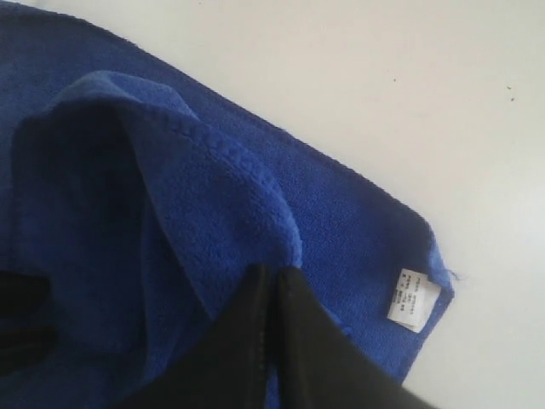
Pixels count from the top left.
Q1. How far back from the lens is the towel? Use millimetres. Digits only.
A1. 130

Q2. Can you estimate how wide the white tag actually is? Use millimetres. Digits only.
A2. 21

